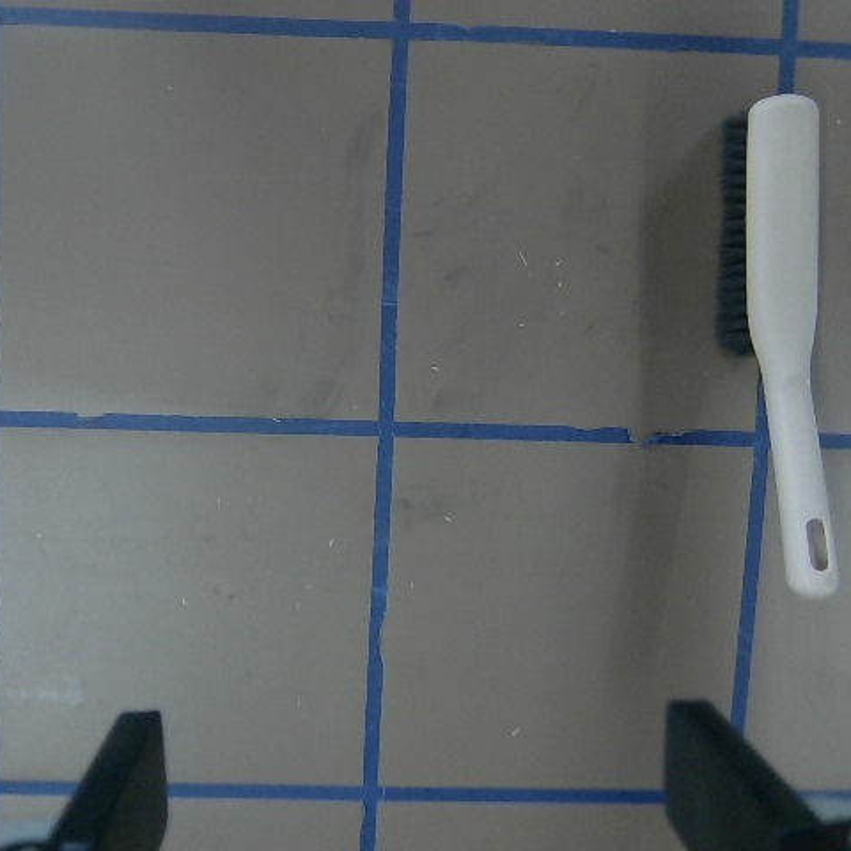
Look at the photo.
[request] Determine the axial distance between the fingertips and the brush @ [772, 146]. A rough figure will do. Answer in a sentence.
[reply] I'd say 308 mm.
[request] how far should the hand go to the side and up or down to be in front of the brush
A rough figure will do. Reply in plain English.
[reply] 216 mm right and 180 mm up to line up with the brush.
